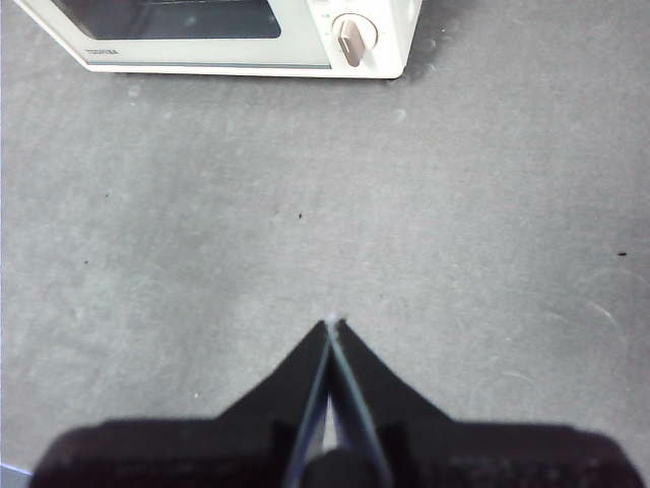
[INFO] point (579,177) depth value: 36 centimetres
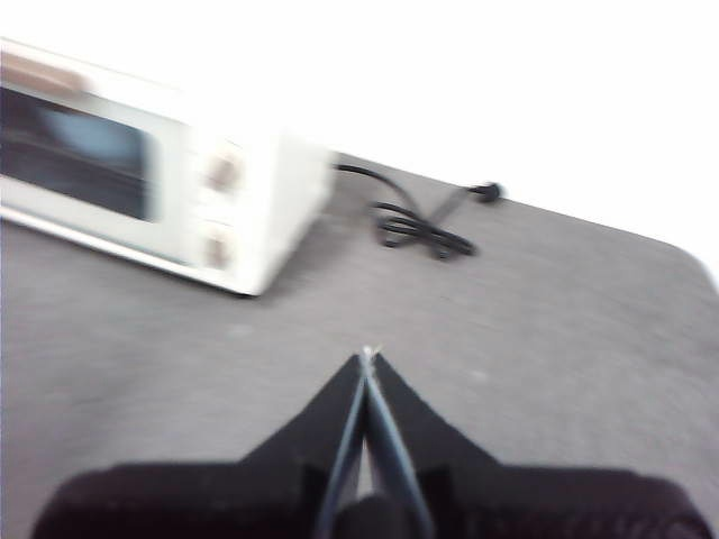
[INFO] point (521,93) depth value: 70 centimetres
